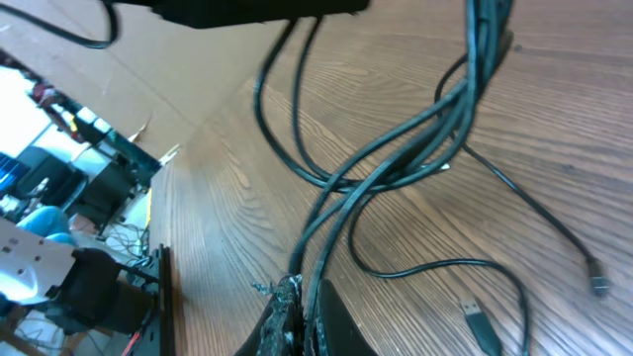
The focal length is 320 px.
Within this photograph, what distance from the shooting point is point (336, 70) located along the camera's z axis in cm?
62.1

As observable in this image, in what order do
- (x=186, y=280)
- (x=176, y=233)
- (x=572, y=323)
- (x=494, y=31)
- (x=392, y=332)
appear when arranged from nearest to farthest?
(x=494, y=31), (x=572, y=323), (x=392, y=332), (x=186, y=280), (x=176, y=233)

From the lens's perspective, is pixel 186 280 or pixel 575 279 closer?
pixel 575 279

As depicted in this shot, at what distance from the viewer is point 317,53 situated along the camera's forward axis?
0.727 metres

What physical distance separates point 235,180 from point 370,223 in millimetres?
330

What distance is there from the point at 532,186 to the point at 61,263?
50.2 cm

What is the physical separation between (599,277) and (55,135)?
397.8 centimetres

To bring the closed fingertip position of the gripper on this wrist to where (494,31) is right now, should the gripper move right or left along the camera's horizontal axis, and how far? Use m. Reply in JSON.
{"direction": "right", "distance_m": 0.066}

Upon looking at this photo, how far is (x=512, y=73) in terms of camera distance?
35.7 centimetres

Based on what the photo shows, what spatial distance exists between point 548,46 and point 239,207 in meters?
0.471

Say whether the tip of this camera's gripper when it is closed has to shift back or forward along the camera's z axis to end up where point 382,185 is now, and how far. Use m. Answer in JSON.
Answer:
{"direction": "forward", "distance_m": 0.044}

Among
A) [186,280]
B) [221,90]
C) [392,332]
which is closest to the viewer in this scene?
[392,332]

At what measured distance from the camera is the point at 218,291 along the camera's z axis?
1.463 feet

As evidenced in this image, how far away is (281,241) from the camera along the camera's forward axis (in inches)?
16.80

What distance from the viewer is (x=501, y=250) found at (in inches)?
10.17

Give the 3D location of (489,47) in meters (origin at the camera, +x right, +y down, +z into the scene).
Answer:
(0.064, -0.047, 0.117)

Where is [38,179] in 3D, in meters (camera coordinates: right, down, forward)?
(-2.559, 0.031, 2.950)

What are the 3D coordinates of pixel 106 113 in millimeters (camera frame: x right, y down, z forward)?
(-540, -164, 829)

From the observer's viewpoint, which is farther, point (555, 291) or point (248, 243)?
point (248, 243)

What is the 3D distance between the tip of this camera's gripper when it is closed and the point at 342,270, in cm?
25.7

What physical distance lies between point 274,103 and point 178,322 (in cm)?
46.1

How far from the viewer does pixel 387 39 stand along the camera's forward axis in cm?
57.5

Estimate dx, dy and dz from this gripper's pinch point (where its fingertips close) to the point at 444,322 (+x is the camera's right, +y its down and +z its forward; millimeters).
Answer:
(104, 81, 158)

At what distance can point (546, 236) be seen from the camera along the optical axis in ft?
0.803

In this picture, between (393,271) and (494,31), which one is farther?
(393,271)

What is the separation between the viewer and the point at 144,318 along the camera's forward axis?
45.5 cm

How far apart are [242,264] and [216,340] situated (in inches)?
3.91
